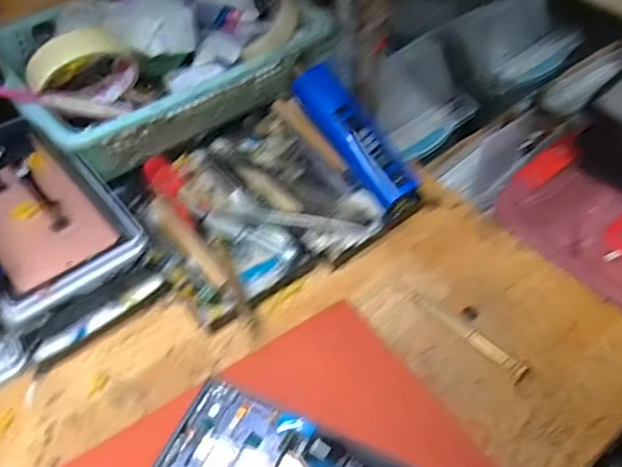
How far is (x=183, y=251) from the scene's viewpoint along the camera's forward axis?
442 millimetres

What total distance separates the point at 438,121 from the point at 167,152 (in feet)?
1.146

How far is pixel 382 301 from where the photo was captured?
16.80 inches

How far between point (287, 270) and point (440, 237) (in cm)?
12.5

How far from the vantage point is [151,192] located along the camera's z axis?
48.2 centimetres

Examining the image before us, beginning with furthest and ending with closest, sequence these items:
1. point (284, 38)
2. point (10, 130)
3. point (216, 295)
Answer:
point (284, 38) > point (10, 130) > point (216, 295)

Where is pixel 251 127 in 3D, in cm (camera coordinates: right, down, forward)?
(-5.3, -9.4, 52.4)

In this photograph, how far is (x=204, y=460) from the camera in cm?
34.7

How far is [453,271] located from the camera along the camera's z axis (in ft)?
1.448

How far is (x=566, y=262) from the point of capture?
49.3 cm

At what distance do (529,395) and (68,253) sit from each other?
31.9cm

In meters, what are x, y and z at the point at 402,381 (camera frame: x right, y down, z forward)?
(0.060, 0.098, 0.385)

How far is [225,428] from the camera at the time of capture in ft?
1.178

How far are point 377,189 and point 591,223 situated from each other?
0.639 ft

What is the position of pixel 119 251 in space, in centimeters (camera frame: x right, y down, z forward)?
(-13.3, 1.2, 40.7)

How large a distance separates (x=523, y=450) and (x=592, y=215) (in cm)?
24.2

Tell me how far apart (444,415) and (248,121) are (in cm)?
29.7

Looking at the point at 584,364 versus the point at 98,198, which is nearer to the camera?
the point at 584,364

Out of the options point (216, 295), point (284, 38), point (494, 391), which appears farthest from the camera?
point (284, 38)

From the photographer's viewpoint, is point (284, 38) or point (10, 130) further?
point (284, 38)

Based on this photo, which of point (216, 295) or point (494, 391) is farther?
point (216, 295)

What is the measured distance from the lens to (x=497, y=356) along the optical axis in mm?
393

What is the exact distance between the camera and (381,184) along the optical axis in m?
0.459
